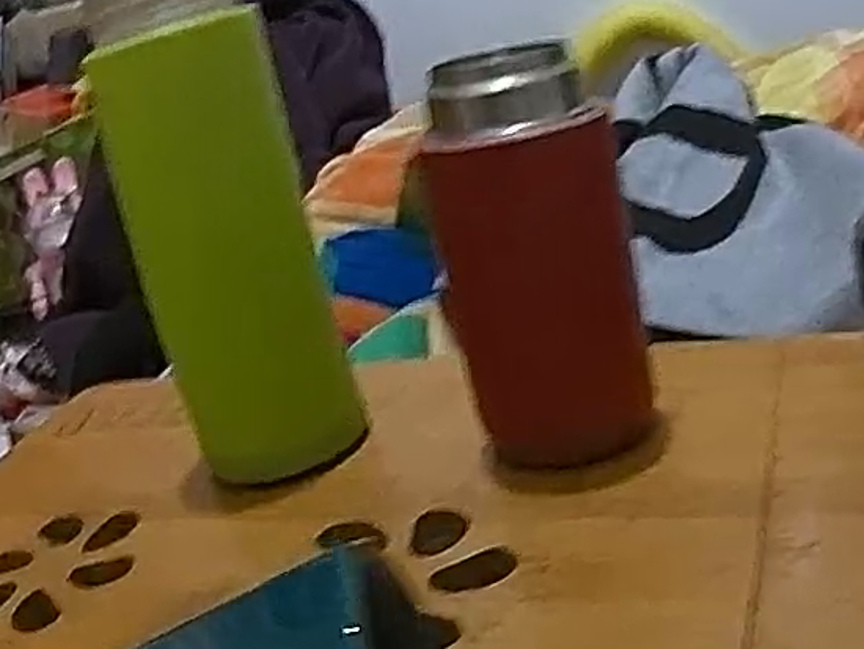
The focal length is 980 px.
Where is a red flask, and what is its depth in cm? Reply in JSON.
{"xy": [525, 205], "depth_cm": 27.1}
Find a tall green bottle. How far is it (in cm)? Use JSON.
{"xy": [184, 98], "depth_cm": 27.7}
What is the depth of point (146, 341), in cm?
80.5
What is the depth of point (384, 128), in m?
1.026
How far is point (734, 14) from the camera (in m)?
1.653
